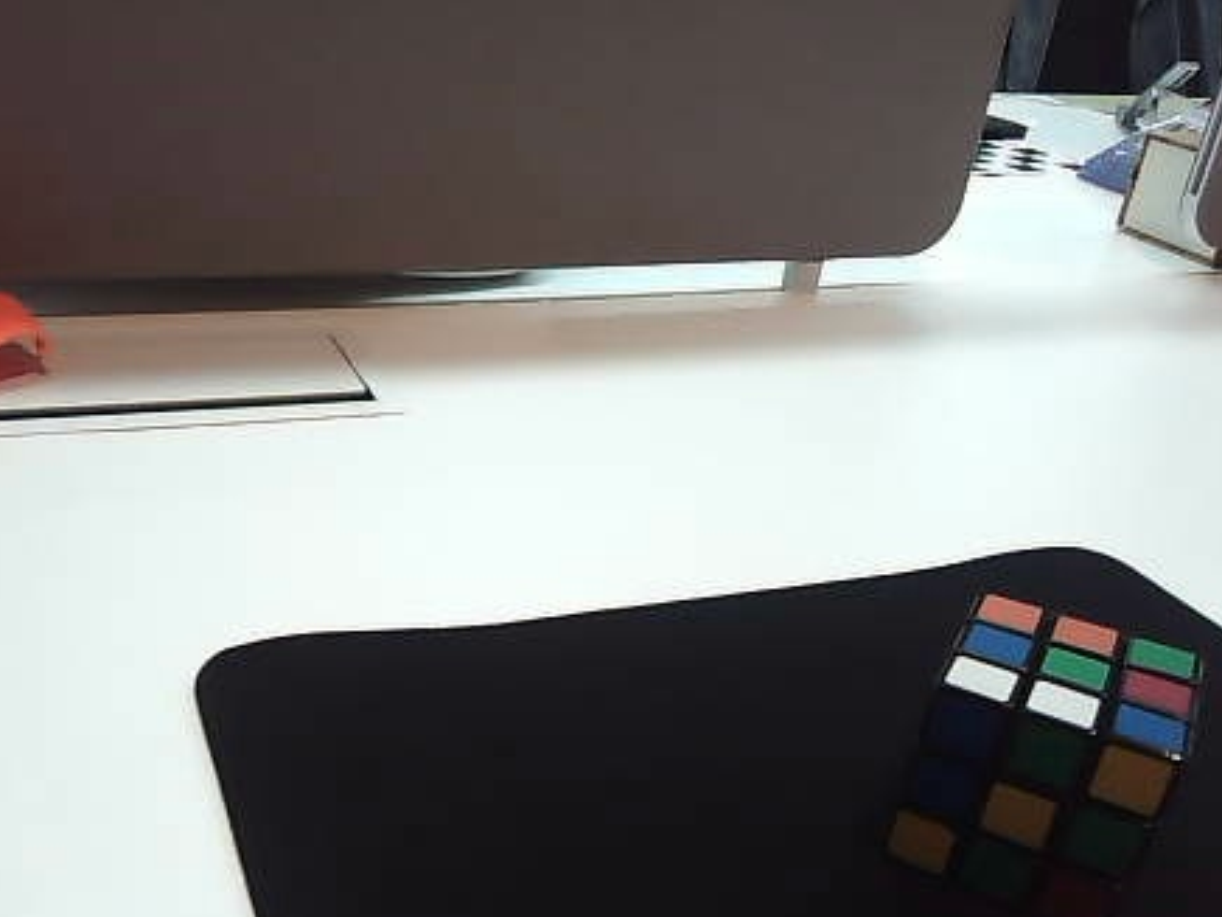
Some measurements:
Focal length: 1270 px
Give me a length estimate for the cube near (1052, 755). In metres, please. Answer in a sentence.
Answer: The maximum extent of the cube near (1052, 755) is roughly 0.079 m.
